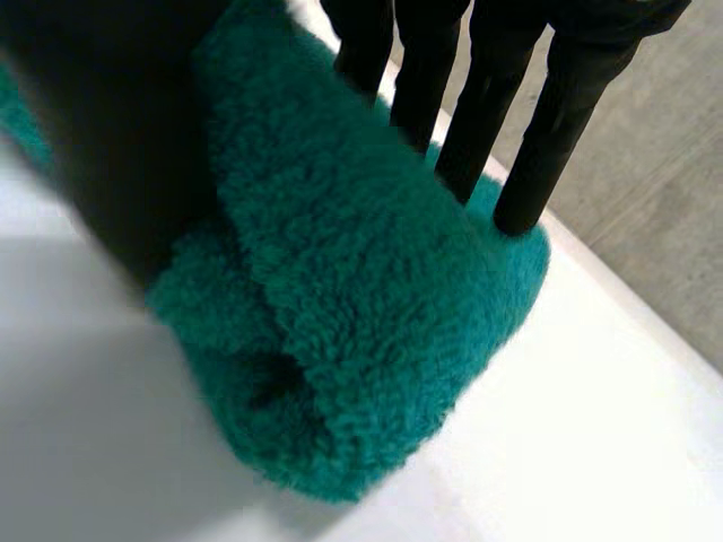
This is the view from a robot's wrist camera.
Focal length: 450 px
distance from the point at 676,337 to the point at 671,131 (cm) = 24.9
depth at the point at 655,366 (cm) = 33.6
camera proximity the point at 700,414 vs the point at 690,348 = point at 700,414
